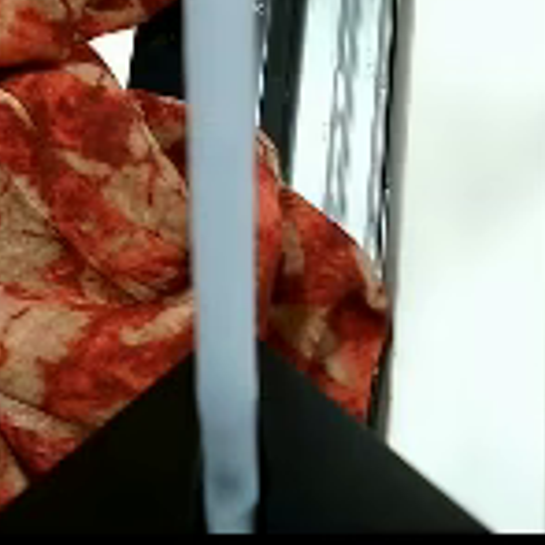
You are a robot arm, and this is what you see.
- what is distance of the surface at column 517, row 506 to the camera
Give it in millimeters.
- around 327 millimeters
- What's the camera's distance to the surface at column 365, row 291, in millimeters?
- around 299 millimeters
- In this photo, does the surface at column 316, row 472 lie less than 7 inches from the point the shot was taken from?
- yes
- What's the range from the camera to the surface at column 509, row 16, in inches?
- around 14.4 inches
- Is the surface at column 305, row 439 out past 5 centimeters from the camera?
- yes
